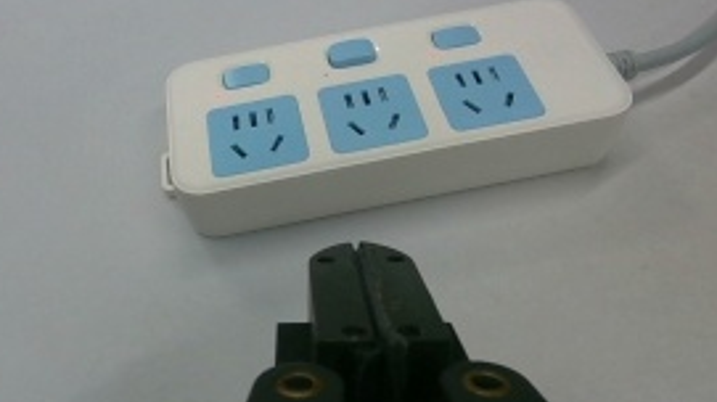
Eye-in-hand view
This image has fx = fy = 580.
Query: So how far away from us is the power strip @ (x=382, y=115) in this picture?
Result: The distance between the lens and the power strip @ (x=382, y=115) is 20.6 cm.
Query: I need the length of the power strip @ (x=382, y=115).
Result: Physically, the power strip @ (x=382, y=115) is about 17.0 cm in length.
